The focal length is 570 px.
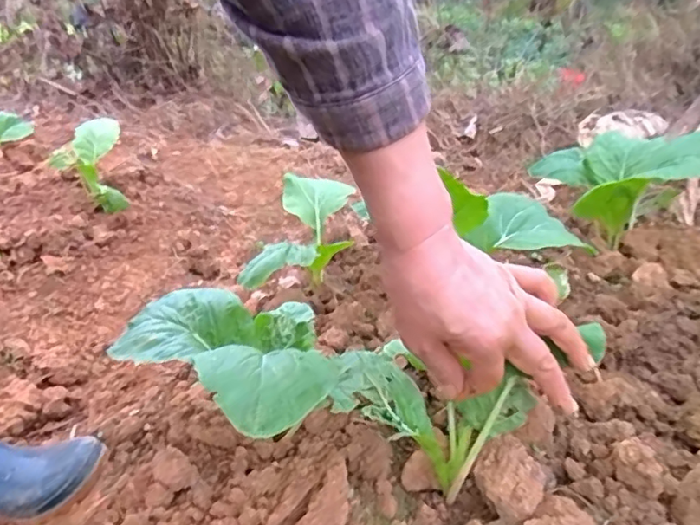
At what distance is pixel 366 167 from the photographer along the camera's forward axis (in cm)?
34.6

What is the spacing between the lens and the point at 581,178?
0.821 meters

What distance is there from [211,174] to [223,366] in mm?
1111

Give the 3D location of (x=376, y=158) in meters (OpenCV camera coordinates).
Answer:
(0.015, -0.061, 0.338)

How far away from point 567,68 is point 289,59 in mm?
1316

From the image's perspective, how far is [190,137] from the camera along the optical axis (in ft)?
5.324

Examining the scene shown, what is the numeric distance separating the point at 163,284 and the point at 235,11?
2.410 feet

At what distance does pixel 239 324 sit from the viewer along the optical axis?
0.494 metres

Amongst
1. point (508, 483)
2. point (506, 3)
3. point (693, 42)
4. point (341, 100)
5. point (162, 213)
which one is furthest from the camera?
point (506, 3)

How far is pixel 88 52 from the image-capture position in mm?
1817

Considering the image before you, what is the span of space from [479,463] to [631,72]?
118.3cm

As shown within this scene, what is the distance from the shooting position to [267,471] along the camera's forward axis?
0.473 metres

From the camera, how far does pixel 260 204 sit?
131.8cm

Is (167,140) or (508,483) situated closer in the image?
(508,483)

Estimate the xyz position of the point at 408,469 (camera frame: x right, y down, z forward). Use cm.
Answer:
(4.7, 16.8, 46.3)

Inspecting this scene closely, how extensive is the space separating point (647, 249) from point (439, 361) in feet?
1.843

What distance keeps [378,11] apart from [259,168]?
1.168 m

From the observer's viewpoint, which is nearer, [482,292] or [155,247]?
[482,292]

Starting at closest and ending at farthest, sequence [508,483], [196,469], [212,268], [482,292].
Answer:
1. [482,292]
2. [508,483]
3. [196,469]
4. [212,268]

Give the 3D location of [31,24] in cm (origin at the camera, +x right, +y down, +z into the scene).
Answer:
(-111.0, -82.9, 197.9)

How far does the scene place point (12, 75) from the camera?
80.95 inches

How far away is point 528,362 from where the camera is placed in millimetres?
388

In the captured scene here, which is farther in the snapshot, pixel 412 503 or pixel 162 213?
pixel 162 213
